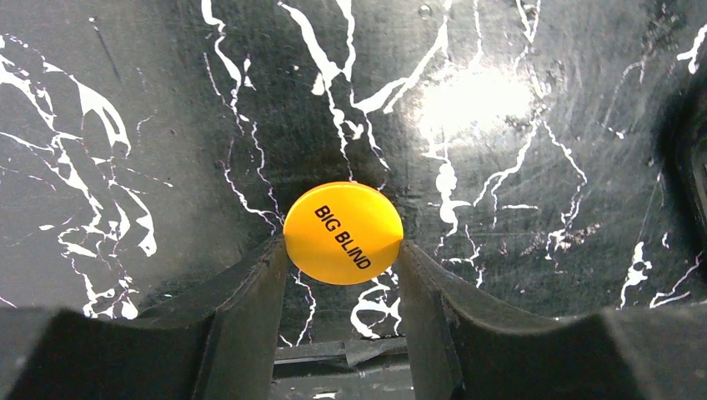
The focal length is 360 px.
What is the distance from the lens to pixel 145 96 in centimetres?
13.6

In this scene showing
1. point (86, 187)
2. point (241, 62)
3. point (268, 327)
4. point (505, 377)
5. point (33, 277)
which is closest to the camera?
point (505, 377)

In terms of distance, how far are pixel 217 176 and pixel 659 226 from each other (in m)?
0.204

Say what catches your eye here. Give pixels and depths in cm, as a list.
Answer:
- loose orange disc [344,233]: 14.2 cm

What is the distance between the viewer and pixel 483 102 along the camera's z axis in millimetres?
140

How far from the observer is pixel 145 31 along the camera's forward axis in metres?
0.126

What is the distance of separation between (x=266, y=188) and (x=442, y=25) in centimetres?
9.3

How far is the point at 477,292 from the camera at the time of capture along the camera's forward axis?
0.299 ft

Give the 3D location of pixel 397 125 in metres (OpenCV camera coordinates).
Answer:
(0.020, -0.031, 0.144)

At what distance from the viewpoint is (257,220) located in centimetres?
16.2

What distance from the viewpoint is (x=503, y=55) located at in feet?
0.434

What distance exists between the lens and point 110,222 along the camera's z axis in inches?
6.34

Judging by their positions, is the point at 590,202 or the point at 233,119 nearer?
the point at 233,119

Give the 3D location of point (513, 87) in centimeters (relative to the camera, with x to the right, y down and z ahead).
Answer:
(6.4, -4.4, 13.8)

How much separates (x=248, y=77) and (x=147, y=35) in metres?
0.037

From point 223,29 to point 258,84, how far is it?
22mm

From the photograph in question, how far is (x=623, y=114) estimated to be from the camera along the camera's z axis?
0.470 ft

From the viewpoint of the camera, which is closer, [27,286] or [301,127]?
[301,127]
